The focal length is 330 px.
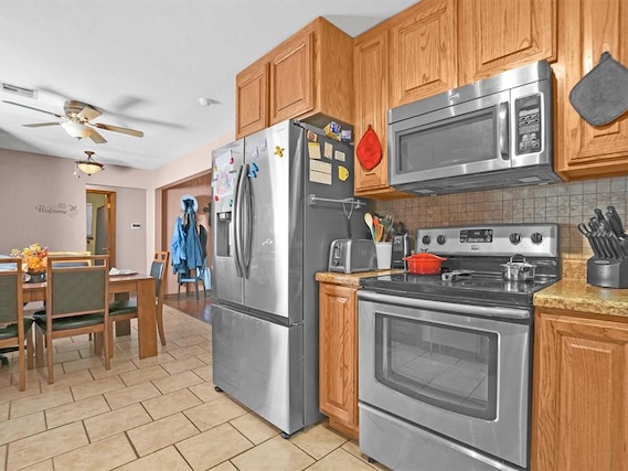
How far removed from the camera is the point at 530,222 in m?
1.68

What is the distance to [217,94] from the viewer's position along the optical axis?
3204 mm

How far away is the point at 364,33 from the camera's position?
2.11 meters

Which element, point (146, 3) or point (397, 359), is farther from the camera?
point (146, 3)

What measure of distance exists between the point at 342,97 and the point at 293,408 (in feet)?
6.17

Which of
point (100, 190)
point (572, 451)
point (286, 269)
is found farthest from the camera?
point (100, 190)

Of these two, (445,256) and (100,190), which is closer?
(445,256)

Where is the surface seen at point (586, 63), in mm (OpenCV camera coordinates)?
(1081, -682, 1274)

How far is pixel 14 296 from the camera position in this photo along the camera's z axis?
8.37ft

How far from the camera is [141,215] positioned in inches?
282

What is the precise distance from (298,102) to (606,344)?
193 centimetres

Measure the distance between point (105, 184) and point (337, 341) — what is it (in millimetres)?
6484

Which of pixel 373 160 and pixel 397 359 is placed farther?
pixel 373 160

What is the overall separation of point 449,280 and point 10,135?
585cm

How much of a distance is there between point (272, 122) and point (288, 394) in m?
1.75

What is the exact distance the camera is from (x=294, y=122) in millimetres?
1900

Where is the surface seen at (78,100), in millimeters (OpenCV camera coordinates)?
(-2289, -1315, 3374)

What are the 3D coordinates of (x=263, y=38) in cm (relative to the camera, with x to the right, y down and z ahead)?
(-34, -133, 226)

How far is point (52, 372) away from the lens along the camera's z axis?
2.62m

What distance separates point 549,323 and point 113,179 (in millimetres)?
7417

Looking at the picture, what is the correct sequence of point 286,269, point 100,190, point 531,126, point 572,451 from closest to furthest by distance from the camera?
point 572,451 < point 531,126 < point 286,269 < point 100,190

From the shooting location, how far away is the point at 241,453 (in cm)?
174

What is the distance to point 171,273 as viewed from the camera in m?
6.54
